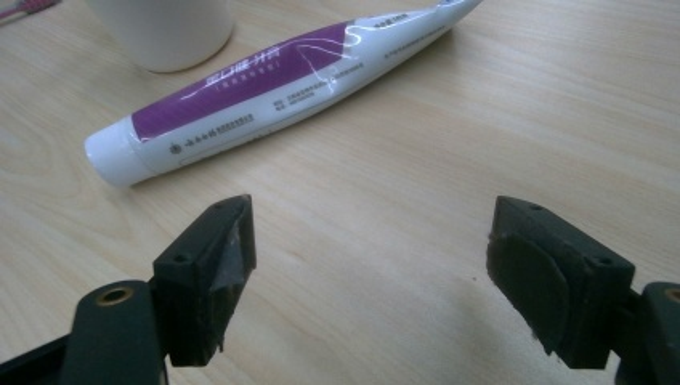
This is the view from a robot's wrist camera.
Is the tube near column 265, row 76 less than 0.07 m away from where the picture was taken?
A. No B. Yes
A. No
camera to the spot at column 117, row 132 distance pls
A. 0.149 m B. 0.093 m
A. 0.149 m
Is the mug near column 164, row 28 in excess of 0.46 m from the lens?
A. Yes B. No
B. No
From where this photo was taken, how far away is the spot at column 228, row 97?
A. 0.107 m B. 0.155 m
B. 0.155 m
I need to know which is nearer the camera, the spot at column 250, row 148 or the spot at column 416, row 347.
A. the spot at column 250, row 148 B. the spot at column 416, row 347
B. the spot at column 416, row 347
